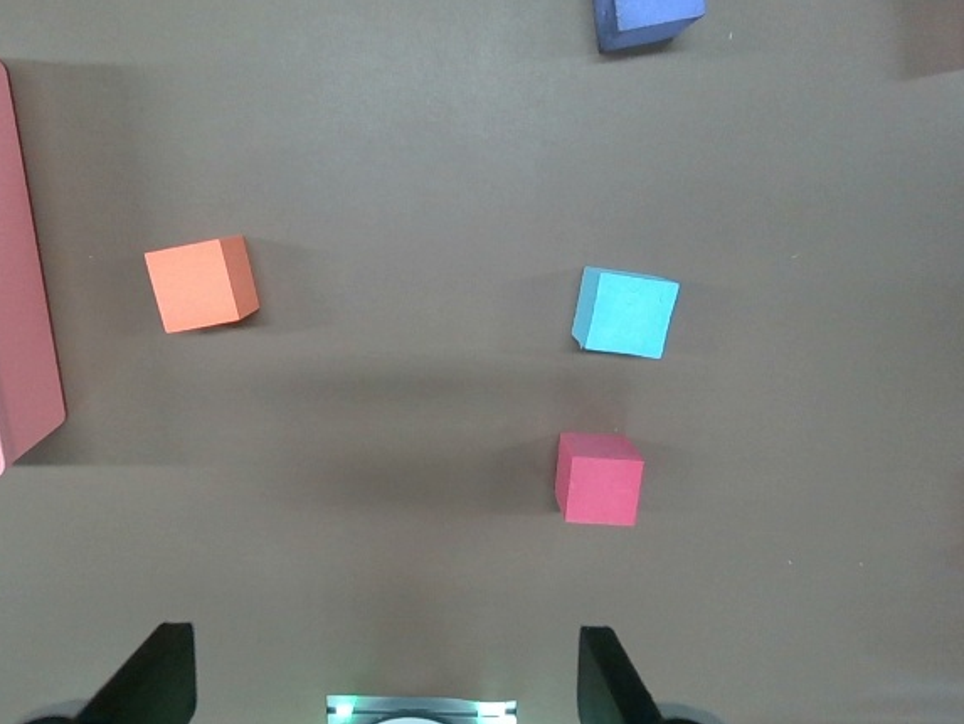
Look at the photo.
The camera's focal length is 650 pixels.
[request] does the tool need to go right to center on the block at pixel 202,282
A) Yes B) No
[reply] B) No
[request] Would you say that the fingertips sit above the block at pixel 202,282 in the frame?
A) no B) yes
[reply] A) no
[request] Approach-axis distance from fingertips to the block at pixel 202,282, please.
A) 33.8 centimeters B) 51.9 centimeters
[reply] A) 33.8 centimeters
